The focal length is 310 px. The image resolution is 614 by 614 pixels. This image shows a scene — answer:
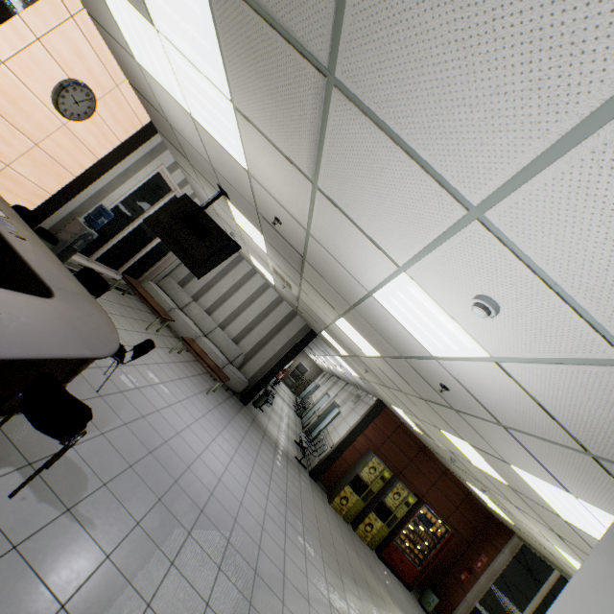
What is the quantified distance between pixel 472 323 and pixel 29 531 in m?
3.50

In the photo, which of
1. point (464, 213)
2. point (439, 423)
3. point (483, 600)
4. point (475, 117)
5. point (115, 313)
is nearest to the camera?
point (475, 117)

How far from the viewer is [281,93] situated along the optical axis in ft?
6.48

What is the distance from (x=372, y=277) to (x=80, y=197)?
5890 mm

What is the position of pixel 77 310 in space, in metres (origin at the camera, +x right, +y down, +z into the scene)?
(-2.64, 0.04, 3.53)

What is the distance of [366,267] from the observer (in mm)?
2992

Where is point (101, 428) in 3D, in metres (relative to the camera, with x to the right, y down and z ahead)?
(-2.42, 1.43, 3.61)

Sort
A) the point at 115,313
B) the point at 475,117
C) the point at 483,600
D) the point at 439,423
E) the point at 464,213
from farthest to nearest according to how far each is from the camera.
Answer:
the point at 483,600 → the point at 115,313 → the point at 439,423 → the point at 464,213 → the point at 475,117

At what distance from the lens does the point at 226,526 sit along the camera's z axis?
13.5 feet

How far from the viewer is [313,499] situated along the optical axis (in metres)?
8.07

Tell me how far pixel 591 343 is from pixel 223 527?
4456 millimetres

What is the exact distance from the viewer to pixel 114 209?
6.87m

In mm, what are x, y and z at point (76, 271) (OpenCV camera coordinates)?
(-5188, -809, 6902)

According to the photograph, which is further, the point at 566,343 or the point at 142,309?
the point at 142,309

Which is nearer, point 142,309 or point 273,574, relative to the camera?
point 273,574

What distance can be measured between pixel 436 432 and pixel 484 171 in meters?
6.59

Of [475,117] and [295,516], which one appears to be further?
[295,516]

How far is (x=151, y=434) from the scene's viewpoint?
4344mm

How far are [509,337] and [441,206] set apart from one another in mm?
1034

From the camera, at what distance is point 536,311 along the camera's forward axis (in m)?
1.66

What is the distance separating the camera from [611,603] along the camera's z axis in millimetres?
1458

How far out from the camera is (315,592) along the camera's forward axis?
4.61 meters

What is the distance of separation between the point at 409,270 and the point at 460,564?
1137 centimetres
